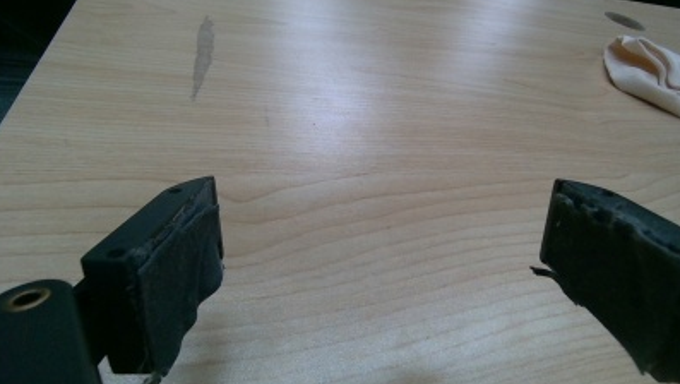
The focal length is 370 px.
From the lens, pixel (x=29, y=228) is about 4.8 inches away.
From the viewpoint of this photo, pixel (x=427, y=170) is 7.1 inches away.
By my estimate, pixel (x=401, y=175) is 6.9 inches from the camera.
